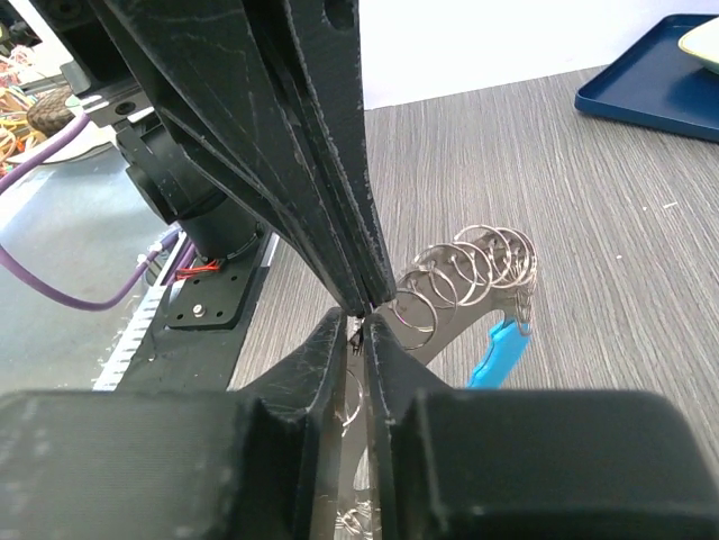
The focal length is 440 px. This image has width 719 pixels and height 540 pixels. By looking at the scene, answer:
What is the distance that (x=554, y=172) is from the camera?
0.389m

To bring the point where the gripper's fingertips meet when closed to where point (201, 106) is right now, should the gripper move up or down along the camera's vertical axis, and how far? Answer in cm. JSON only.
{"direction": "up", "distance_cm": 4.9}

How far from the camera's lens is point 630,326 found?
27.4cm

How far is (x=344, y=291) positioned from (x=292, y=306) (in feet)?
0.825

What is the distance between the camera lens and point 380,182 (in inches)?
17.70

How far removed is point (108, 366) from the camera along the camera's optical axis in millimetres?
372

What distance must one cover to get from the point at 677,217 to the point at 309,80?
33.6cm

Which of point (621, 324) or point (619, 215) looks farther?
point (619, 215)

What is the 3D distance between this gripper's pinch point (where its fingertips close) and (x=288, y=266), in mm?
259

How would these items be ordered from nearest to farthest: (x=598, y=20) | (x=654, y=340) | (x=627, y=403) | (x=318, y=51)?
(x=627, y=403), (x=318, y=51), (x=654, y=340), (x=598, y=20)

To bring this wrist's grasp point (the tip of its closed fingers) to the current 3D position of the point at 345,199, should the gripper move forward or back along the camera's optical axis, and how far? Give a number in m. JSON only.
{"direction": "back", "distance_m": 0.043}

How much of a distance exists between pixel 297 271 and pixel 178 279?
12.6cm

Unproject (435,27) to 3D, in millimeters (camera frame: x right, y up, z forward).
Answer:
(91, 296, 536)

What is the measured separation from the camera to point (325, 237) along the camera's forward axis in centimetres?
10.8

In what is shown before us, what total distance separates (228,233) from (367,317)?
0.289 meters

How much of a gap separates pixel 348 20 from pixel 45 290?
0.998ft

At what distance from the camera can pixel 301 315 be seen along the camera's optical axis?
35.4 centimetres

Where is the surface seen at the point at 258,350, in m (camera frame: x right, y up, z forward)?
(-0.079, -0.063, 0.341)

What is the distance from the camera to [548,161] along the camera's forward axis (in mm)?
402

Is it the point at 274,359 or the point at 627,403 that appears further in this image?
the point at 274,359

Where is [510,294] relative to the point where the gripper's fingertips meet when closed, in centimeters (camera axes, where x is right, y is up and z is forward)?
(5.7, 0.9, 1.1)

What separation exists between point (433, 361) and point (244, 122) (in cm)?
23.8

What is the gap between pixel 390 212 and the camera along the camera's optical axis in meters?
0.413

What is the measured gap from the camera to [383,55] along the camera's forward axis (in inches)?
22.44

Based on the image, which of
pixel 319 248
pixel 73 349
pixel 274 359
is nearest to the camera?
pixel 319 248

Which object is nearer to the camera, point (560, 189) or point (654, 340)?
point (654, 340)

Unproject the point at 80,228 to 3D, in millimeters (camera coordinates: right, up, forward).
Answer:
(-353, 51, 548)
